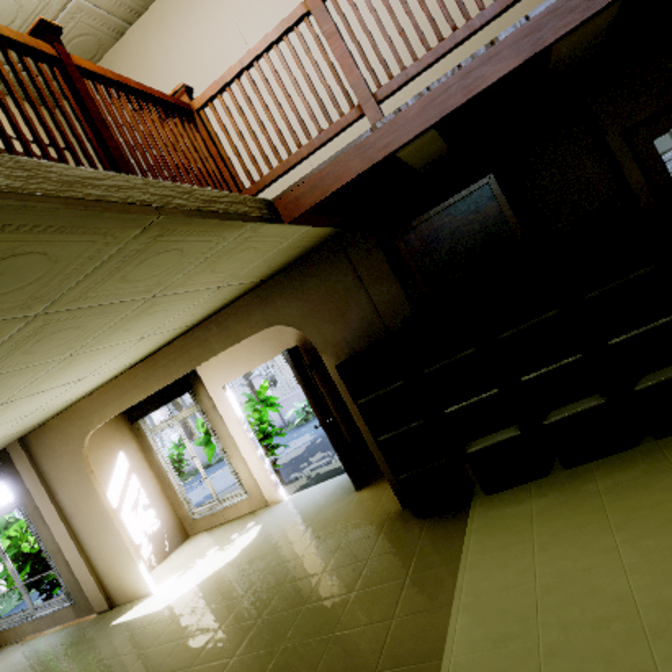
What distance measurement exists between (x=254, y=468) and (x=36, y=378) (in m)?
4.71

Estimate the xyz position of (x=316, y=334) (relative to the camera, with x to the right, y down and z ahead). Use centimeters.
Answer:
(-23, 0, 545)

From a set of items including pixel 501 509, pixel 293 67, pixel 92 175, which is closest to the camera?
pixel 92 175

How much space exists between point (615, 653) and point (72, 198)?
10.2ft

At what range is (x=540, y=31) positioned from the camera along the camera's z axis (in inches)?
124

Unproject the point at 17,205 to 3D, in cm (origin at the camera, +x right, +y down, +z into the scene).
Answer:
(-107, -43, 170)

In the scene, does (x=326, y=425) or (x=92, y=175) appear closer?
(x=92, y=175)

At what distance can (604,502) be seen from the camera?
3.78 m

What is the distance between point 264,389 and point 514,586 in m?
7.02

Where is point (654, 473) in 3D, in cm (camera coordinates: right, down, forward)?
(224, 99, 385)

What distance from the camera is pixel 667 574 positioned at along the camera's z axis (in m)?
2.81

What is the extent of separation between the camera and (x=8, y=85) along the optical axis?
7.54 feet

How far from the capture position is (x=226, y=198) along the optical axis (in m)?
3.13

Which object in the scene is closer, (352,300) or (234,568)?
(352,300)

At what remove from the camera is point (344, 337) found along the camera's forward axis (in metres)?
5.36

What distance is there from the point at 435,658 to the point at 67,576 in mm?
6525

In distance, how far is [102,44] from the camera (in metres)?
5.54

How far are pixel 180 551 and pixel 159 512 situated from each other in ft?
2.69

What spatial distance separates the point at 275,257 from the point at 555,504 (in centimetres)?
304

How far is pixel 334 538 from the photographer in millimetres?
5587

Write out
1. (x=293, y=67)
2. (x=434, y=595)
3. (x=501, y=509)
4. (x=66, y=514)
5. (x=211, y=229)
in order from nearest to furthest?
1. (x=211, y=229)
2. (x=434, y=595)
3. (x=501, y=509)
4. (x=293, y=67)
5. (x=66, y=514)

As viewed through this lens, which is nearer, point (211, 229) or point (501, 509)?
point (211, 229)

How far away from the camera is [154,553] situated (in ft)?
27.2
